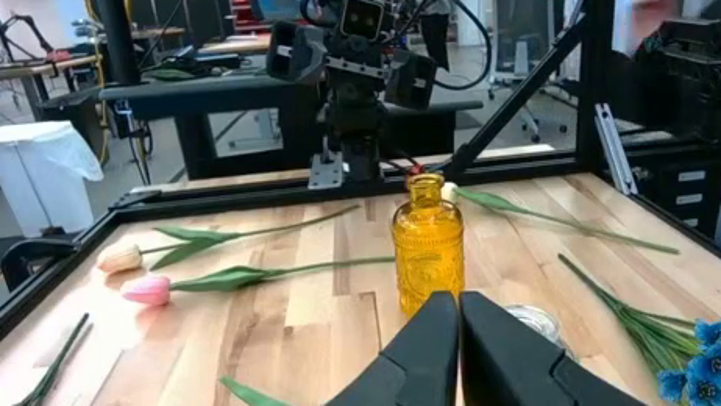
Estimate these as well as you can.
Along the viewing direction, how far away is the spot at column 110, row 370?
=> Approx. 0.454 metres.
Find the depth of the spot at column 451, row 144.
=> Approx. 1.101 metres.
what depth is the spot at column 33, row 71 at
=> Approx. 4.107 metres.
